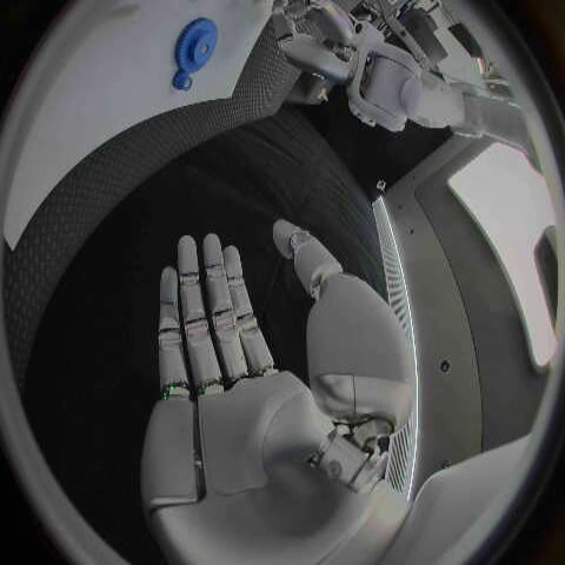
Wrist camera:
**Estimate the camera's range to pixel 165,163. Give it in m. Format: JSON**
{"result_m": 0.201}

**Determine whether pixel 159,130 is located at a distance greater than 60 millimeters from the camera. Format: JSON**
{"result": true}

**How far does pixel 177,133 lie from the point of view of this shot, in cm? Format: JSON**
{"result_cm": 18.2}

